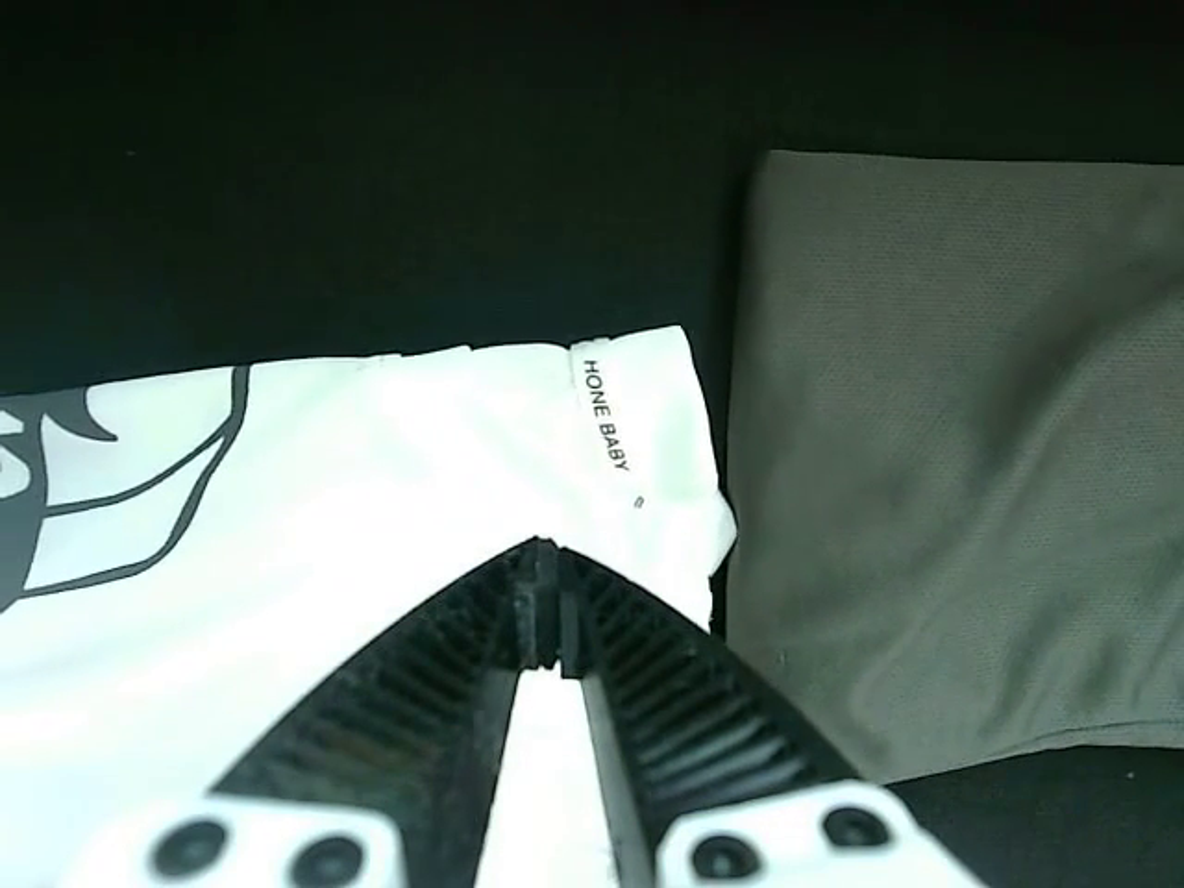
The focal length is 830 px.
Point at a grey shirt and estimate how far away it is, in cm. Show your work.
Location: (942, 465)
Endpoints: (957, 165), (957, 764)
Size in pixels = 764 − 165 = 599 px
Real size ≈ 14.3 cm
Distance = focal length × real size ÷ size in pixels = 830 × 14.3 ÷ 599 = 19.8 cm
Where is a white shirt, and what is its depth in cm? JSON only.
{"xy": [370, 483], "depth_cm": 21.0}
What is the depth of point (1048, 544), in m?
0.20
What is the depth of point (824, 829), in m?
0.08
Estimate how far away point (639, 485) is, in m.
0.21
